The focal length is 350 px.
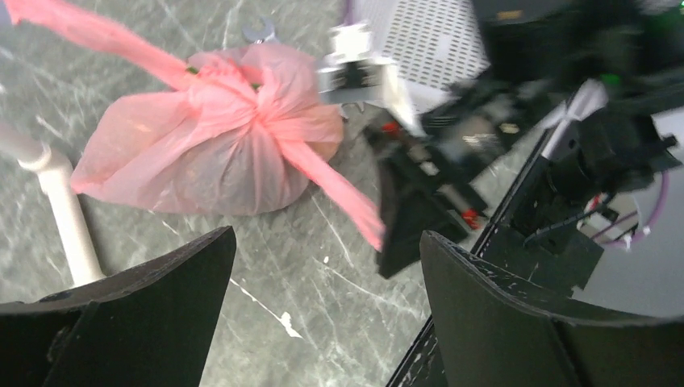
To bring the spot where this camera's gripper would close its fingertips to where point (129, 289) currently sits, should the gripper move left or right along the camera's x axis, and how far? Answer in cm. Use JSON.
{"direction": "left", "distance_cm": 4.4}

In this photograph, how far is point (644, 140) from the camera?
0.317 meters

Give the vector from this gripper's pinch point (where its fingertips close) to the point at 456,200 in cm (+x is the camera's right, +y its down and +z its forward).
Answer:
(8.4, -1.4, 8.5)

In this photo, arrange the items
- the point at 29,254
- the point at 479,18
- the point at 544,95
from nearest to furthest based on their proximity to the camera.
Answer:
1. the point at 479,18
2. the point at 544,95
3. the point at 29,254

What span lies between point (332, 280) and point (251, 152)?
175 millimetres

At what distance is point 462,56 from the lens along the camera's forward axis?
51.9cm

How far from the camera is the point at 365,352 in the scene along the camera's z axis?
0.379 meters

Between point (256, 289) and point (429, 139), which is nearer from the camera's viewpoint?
point (429, 139)

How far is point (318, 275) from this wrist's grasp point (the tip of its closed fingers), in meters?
0.266

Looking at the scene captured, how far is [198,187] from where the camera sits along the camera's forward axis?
0.322 metres

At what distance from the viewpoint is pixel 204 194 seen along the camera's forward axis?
1.071 ft

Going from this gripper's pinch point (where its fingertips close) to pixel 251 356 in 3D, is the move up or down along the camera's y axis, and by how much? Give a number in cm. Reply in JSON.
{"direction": "down", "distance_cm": 15.5}

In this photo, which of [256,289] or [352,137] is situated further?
[352,137]

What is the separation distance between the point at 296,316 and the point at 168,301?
1.024 ft

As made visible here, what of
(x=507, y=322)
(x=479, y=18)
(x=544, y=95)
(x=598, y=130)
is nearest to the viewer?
(x=507, y=322)

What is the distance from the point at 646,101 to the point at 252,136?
288mm

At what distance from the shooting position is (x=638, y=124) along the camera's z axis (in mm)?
322

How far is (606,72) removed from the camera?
0.682ft

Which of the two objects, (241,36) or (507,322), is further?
(241,36)

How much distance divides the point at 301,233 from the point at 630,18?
1.115 ft

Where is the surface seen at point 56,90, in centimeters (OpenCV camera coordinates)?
(-38.0, -14.1, 46.0)

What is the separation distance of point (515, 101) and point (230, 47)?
423 millimetres

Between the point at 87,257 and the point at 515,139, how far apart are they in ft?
1.389

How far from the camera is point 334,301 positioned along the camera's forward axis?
39.5 cm

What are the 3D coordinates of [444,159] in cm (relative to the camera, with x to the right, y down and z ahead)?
(6.5, -2.3, 21.9)

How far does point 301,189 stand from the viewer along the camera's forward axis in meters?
0.389

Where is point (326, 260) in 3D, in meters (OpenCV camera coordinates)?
(-0.017, 0.076, 0.410)
